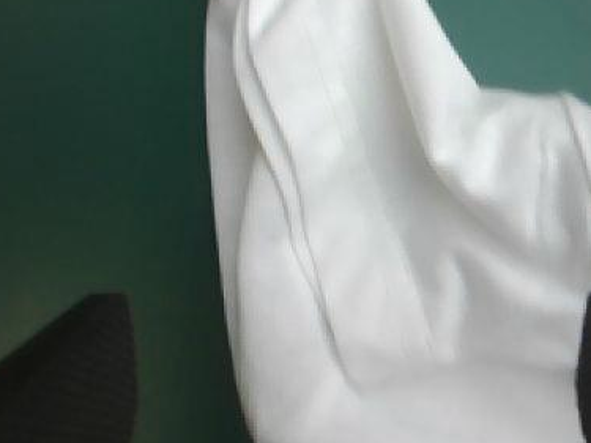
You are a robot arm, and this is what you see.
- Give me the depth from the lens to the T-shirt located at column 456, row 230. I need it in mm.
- 237 mm
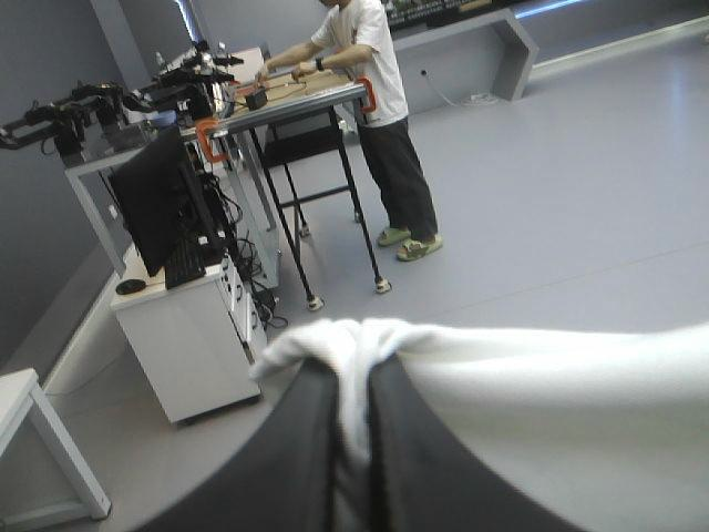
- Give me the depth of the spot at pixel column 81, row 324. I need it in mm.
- 3597 mm
